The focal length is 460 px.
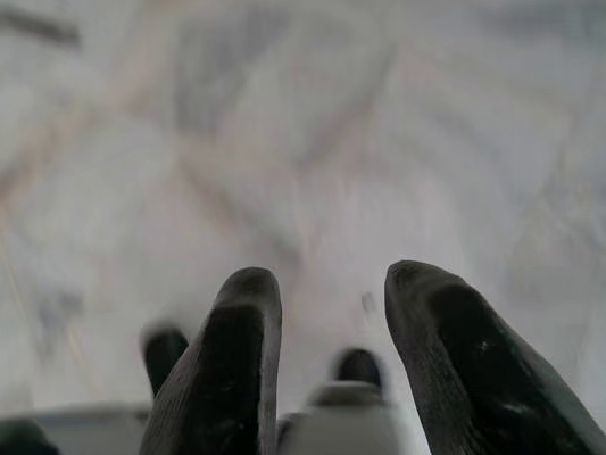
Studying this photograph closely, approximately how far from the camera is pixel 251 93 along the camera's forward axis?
0.722m

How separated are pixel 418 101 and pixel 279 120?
211 millimetres

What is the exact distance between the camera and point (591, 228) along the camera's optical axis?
0.624 m

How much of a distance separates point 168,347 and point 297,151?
341 millimetres

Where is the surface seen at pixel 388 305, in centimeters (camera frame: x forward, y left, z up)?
(10.2, -1.9, -1.7)

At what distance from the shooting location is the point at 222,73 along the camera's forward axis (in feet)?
2.437

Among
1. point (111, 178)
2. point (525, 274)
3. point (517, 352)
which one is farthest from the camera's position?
point (111, 178)

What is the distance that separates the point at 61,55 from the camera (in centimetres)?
81.1

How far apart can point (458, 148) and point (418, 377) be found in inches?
24.97

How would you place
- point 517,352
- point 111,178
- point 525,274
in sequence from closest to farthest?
point 517,352 < point 525,274 < point 111,178

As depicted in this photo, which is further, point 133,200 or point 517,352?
point 133,200

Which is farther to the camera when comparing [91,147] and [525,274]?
[91,147]

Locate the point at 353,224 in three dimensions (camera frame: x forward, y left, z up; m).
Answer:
(0.664, -0.072, 0.003)

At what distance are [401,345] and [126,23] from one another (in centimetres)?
87.9

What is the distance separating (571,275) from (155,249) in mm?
582

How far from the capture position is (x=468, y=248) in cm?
63.7

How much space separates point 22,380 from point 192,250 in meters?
0.320

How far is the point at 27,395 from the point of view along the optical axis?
25.99 inches

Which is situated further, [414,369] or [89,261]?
[89,261]

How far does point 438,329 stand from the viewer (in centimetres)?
6.9

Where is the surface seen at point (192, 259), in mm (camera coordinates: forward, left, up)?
(674, 163, -49)

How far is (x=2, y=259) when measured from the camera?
0.709 m

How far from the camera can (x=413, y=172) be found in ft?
2.189
